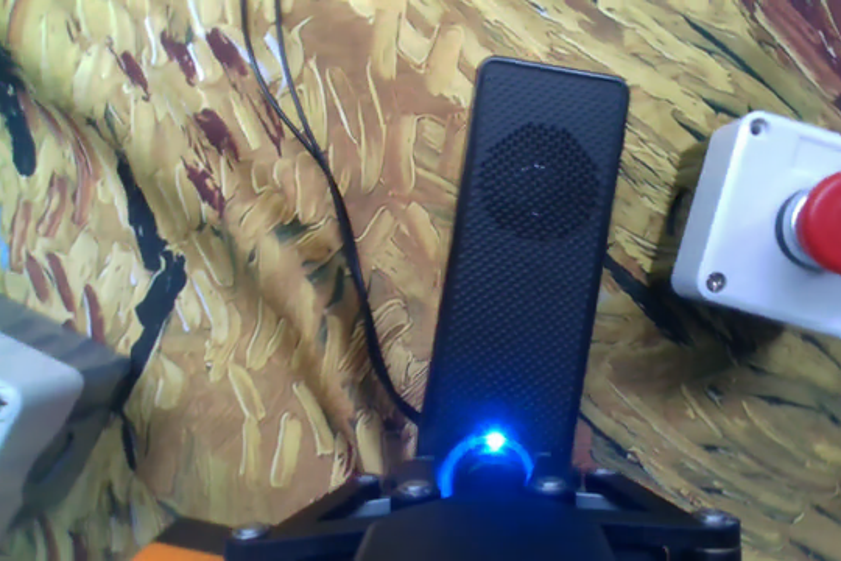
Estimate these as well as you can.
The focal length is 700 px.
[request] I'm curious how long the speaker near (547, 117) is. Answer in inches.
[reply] 5
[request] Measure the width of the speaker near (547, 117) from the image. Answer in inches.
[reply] 2
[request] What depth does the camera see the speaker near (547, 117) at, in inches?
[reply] 10
